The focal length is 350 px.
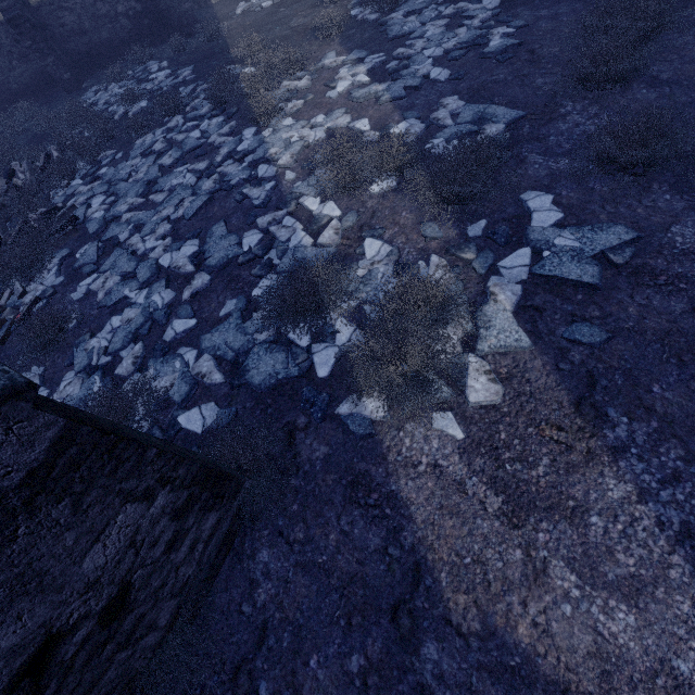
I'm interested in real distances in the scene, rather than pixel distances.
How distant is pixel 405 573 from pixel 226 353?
291cm

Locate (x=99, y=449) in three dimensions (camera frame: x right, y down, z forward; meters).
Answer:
(-1.29, 0.53, 1.81)

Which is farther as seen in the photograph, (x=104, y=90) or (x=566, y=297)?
(x=104, y=90)

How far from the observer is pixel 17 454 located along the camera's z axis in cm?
150

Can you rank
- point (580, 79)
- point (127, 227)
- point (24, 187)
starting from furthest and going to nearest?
1. point (24, 187)
2. point (127, 227)
3. point (580, 79)

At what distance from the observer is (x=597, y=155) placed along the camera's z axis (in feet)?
13.8

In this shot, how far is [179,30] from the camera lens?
42.8ft

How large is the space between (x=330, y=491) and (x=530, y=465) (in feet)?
5.43

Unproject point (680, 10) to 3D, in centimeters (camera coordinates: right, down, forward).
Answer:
(471, -478, 492)

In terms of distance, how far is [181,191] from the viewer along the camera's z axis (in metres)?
6.54

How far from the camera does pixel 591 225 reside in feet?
12.0

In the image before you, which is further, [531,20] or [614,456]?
[531,20]

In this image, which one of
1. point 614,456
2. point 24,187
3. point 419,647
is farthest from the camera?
point 24,187

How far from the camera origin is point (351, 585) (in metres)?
2.65

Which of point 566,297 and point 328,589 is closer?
point 328,589

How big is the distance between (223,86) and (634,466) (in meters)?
9.95

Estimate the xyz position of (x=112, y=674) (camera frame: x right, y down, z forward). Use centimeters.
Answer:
(-148, 206, 219)

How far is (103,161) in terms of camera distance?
8555 millimetres

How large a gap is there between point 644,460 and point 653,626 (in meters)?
1.02

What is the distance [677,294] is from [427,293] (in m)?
2.20

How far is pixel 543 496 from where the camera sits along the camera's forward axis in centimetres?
261

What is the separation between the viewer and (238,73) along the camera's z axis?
8883 millimetres

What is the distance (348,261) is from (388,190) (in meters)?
1.52
